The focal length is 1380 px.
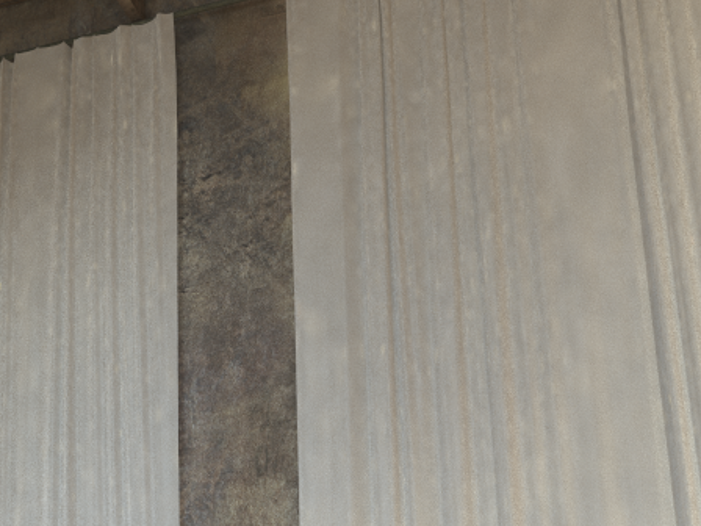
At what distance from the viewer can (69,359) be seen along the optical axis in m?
10.7

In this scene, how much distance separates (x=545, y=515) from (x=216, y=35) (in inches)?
203

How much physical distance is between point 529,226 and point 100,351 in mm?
3373

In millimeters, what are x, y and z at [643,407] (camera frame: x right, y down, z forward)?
(1954, 970, 9326)

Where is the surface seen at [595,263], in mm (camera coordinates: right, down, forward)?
(1700, 25, 9917)

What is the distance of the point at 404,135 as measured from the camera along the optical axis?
10819 millimetres

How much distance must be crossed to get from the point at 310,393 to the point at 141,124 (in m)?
2.96

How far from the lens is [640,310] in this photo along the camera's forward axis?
9654 millimetres

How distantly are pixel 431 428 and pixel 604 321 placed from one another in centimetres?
138

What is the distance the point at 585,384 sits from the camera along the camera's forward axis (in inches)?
374

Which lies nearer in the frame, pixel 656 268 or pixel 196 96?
pixel 656 268

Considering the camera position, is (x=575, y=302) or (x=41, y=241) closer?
(x=575, y=302)

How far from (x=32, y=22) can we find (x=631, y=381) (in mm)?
6409

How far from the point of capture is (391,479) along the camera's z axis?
949 cm

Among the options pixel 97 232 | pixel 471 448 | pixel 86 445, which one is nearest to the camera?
pixel 471 448

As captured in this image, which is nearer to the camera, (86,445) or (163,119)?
(86,445)

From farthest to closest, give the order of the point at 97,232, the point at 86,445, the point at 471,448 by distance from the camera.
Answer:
the point at 97,232, the point at 86,445, the point at 471,448

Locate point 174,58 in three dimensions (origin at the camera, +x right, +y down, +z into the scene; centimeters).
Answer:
(-147, -166, 1179)

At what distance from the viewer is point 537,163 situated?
10.4 m

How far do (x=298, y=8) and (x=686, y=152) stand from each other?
3.39 m

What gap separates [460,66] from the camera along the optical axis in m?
11.0

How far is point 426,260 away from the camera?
10.3 meters

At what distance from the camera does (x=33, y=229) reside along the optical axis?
11368mm
